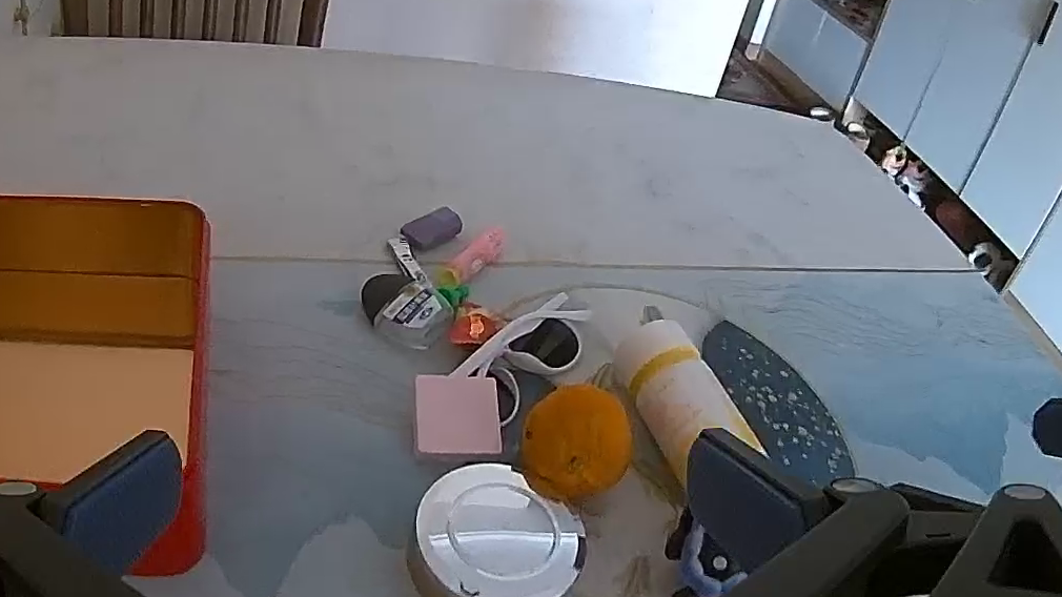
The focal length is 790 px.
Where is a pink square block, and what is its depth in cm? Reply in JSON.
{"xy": [452, 405], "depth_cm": 38.3}
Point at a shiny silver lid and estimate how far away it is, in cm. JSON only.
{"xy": [493, 557], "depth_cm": 31.1}
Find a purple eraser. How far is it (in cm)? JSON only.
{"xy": [441, 225], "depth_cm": 50.8}
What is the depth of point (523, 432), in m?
0.36
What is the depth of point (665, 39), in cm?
149.8
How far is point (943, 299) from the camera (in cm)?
58.0
